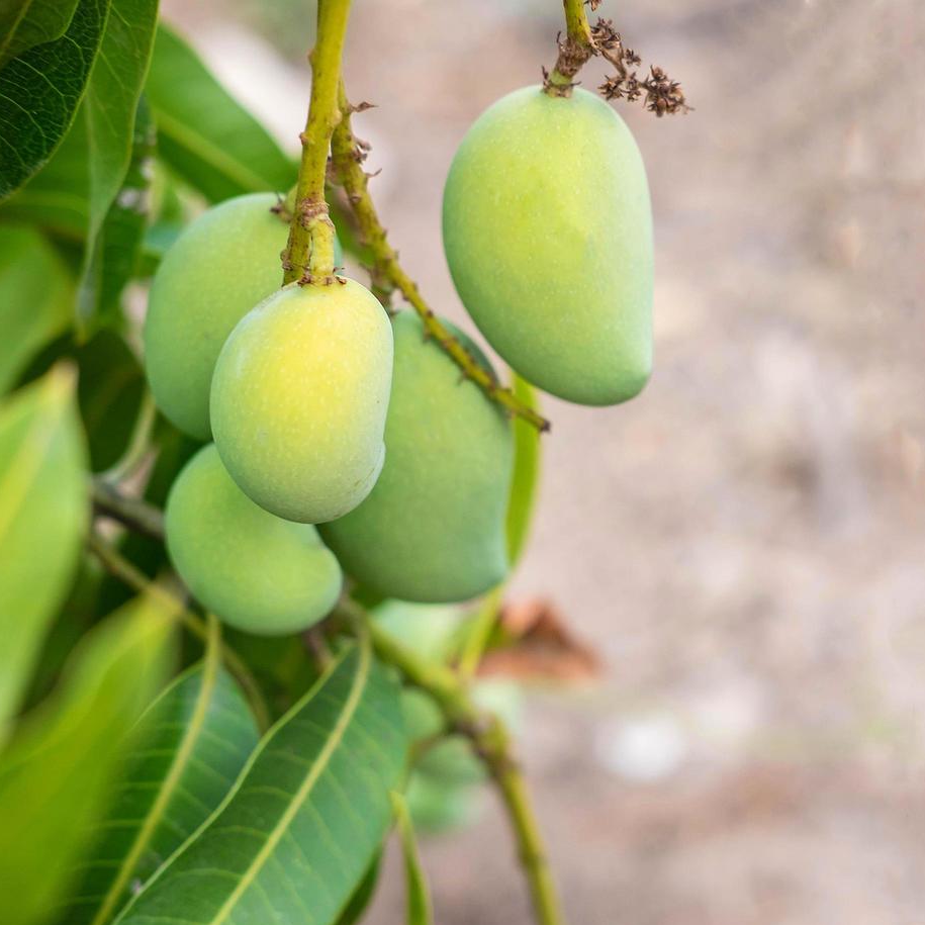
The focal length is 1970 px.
In this image, the depth of the dried brown flower cluster located at (625,75) is roughly 52.2 cm.
The distance of the small green mango located at (556,244) from the dried brown flower cluster located at (625,75) is about 4.8 cm.
The depth at the spot at (254,172) is 71.6 cm.
Seen from the camera, the small green mango located at (556,244) lies at a depth of 53.0 cm.
The distance separating the mango tree branch located at (398,275) and the spot at (318,777) is roughly 16.7 cm.
The picture puts the spot at (293,798) at a depth of 59.8 cm.
The spot at (318,777) has a depth from the camera of 61.0 cm.
